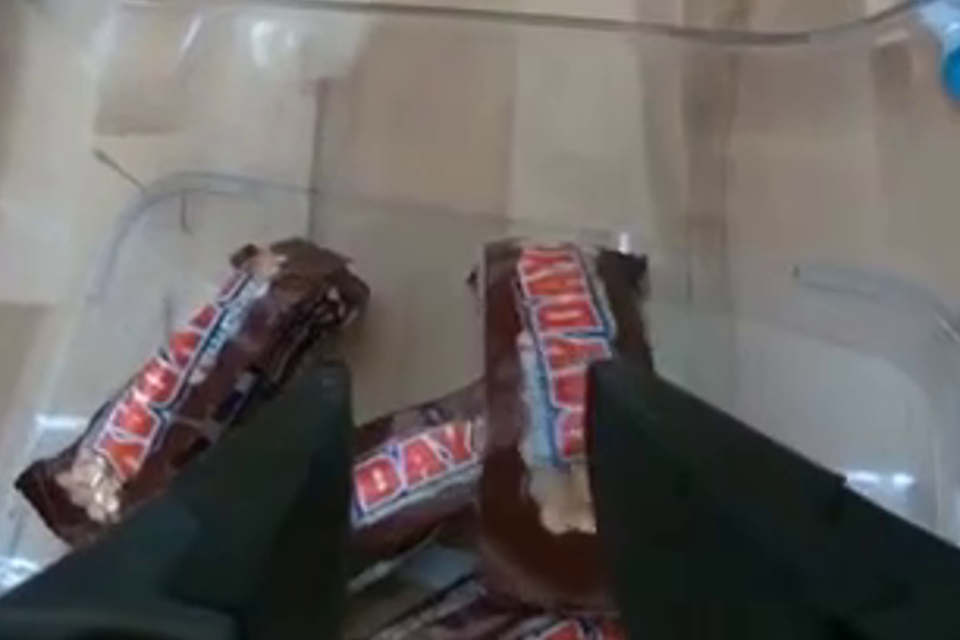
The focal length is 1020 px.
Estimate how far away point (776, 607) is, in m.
0.065
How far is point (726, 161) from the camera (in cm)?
25.0
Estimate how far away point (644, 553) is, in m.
0.088
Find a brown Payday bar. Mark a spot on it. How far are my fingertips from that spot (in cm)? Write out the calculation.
Where the fingertips would meet: at (473, 400), depth ≈ 11.0 cm
Brown Payday bar: at (290, 296), depth ≈ 24.1 cm
Ahead = object depth - fingertip depth = 24.1 - 11.0 = 13.1 cm
Right of the fingertips ≈ -3.1 cm
Down from the fingertips ≈ -0.2 cm
Distance = sqrt(ahead^2 + right^2 + down^2) = sqrt(13.1^2 + (-3.1)^2 + (-0.2)^2) = 13.5 cm
